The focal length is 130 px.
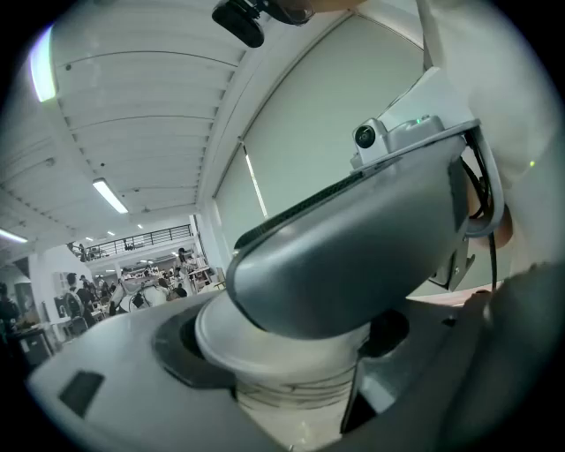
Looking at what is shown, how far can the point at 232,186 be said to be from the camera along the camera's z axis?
2050 mm

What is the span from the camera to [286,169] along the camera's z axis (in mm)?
1146

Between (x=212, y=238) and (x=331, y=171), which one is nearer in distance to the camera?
(x=331, y=171)

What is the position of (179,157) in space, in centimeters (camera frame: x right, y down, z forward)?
(-170.2, -108.6, 170.7)

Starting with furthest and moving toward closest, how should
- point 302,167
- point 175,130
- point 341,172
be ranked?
point 175,130, point 302,167, point 341,172

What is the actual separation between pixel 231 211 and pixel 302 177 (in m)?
1.62

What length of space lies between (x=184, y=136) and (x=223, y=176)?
977mm

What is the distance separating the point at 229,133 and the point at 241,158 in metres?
0.37

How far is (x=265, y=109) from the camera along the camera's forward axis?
1.19 metres

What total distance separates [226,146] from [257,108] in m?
0.74

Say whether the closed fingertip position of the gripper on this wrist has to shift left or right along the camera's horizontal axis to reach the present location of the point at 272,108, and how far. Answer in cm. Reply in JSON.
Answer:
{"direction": "left", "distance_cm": 13.0}

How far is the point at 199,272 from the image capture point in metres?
3.54

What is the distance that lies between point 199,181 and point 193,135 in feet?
4.33

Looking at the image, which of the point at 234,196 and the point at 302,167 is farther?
the point at 234,196

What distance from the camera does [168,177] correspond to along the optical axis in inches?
77.88

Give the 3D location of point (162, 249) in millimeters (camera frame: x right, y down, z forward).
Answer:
(-6149, 1289, 5315)

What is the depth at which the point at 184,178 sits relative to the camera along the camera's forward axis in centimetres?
226.4

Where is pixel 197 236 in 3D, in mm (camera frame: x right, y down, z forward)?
(-4122, 576, 5658)

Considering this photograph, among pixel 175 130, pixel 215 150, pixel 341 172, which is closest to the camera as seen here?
pixel 341 172

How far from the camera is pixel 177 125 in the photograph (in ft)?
3.88

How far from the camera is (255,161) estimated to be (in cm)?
146.6

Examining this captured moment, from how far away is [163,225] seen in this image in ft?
17.76

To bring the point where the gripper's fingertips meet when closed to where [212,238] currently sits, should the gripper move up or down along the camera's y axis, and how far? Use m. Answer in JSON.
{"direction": "down", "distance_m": 0.301}

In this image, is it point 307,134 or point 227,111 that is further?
point 227,111

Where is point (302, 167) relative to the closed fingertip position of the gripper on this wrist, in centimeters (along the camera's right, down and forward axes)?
(13.9, -51.4, 91.2)

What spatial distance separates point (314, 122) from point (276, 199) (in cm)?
76.2

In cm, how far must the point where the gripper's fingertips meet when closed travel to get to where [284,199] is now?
116.0
